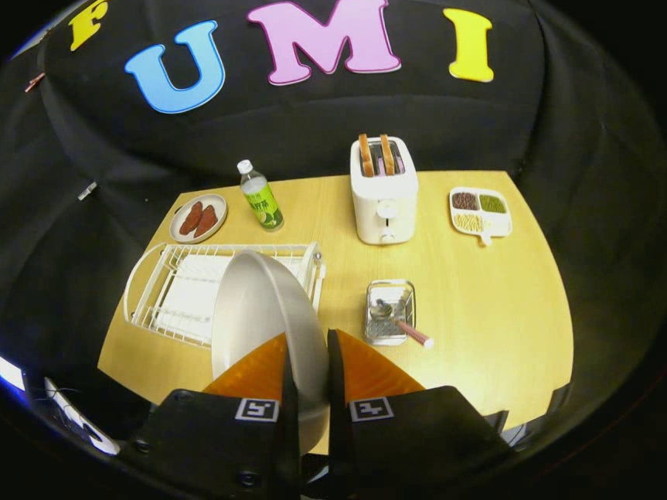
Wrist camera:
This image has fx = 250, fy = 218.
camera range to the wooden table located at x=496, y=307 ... 0.35m
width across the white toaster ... 0.11m
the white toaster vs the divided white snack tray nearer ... the white toaster
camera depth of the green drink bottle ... 0.52m
